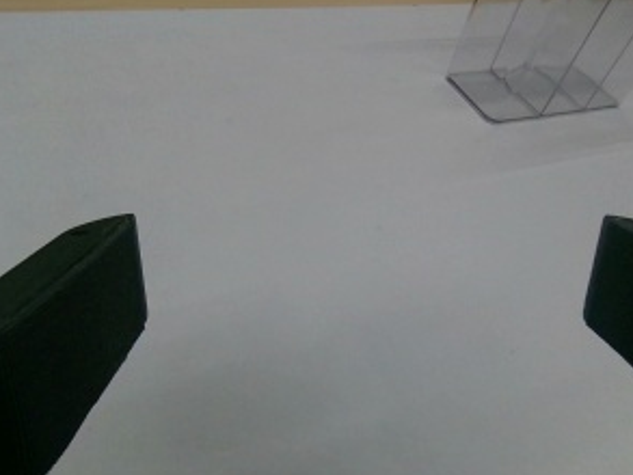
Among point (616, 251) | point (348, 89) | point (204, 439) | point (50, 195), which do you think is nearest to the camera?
point (616, 251)

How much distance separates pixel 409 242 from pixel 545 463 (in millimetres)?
103

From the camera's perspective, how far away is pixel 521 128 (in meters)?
0.30

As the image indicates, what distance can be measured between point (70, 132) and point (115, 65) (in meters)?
0.07

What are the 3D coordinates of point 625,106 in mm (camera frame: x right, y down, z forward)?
(233, -98, 340)

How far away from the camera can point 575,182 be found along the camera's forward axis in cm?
26.9

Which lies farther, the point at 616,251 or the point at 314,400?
the point at 314,400

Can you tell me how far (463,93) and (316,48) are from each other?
0.352 ft

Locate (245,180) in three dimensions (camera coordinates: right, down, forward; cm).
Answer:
(-3.5, -2.8, 23.2)

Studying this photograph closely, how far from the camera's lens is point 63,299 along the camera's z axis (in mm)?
66

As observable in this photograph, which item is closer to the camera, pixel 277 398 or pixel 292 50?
pixel 277 398

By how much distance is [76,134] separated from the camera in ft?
0.77

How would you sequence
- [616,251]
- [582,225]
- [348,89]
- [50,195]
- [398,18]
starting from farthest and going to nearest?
[398,18]
[348,89]
[582,225]
[50,195]
[616,251]

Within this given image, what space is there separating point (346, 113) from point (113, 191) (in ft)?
0.46

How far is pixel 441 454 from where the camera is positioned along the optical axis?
15.8 centimetres

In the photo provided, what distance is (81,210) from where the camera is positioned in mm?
205

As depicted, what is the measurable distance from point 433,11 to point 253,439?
378 millimetres

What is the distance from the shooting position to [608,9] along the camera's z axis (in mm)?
282

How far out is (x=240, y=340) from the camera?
0.18 metres

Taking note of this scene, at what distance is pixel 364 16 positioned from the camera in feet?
1.23

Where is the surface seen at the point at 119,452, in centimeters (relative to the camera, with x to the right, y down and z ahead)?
(-6.0, 6.6, 14.6)

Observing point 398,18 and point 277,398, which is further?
point 398,18

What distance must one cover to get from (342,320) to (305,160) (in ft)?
0.32
